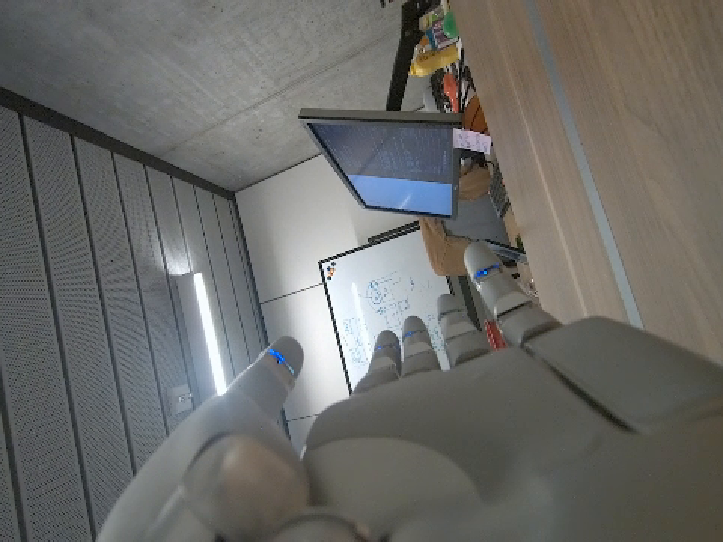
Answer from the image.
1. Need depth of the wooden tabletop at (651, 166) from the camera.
22.0 cm
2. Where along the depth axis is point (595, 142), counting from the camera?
27.3 cm
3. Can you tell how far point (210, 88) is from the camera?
160.5 cm
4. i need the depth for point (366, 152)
89.3 cm
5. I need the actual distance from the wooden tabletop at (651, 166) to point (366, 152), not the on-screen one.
72.9 cm
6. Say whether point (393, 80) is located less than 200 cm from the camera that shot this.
Yes
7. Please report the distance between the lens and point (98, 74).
134.3 cm
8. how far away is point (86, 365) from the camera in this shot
126.6 cm
